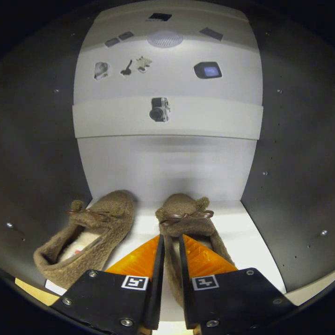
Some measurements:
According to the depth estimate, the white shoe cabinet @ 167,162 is 26.8 centimetres from the camera.
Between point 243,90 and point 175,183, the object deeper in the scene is point 175,183.
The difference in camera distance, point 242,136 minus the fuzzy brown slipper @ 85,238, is 9.0 centimetres.
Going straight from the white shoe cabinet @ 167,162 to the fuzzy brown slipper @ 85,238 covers 19.0 centimetres.
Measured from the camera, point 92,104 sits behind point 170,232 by 6.4 centimetres.
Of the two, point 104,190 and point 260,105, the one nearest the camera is point 260,105.
